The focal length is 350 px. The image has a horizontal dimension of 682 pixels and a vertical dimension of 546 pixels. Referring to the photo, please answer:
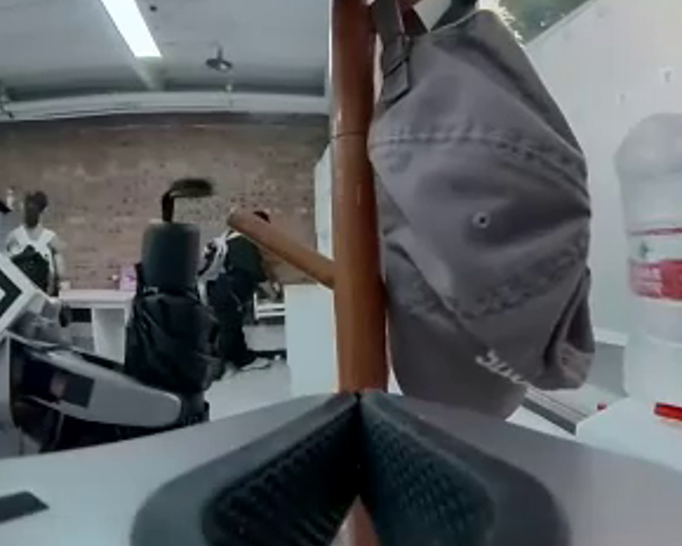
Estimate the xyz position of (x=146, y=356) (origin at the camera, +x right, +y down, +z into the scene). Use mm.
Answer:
(-136, 61, 237)

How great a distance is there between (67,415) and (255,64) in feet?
11.509

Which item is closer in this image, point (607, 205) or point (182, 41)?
point (607, 205)

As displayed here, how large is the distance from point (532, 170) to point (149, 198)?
144.77 inches

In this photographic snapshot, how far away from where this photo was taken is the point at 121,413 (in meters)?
0.206

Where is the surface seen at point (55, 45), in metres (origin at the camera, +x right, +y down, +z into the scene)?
(-2.395, -1.753, 2.125)

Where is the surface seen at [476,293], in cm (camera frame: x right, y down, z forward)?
(5.4, 0.9, 13.7)

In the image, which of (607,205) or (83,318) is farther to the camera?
(83,318)

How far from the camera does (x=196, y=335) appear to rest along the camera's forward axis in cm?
24.9

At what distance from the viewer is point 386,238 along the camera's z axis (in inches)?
7.68

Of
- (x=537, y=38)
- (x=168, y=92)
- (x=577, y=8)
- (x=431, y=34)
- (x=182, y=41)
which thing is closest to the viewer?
(x=431, y=34)

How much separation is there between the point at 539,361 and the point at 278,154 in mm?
3549

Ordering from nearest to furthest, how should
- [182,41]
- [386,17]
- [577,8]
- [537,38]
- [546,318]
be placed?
[546,318] → [386,17] → [577,8] → [537,38] → [182,41]

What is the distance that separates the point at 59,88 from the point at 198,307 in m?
4.147

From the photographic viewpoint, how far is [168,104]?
2926mm

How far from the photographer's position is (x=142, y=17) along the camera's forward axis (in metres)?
1.676

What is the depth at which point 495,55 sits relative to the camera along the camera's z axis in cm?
14.1

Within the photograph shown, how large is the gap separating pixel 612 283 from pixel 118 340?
11.127 ft

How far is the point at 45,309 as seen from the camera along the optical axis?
9.18 inches

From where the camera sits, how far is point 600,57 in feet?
3.029

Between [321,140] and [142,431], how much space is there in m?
3.561

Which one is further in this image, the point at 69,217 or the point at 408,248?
the point at 69,217

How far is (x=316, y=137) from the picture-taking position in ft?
11.325
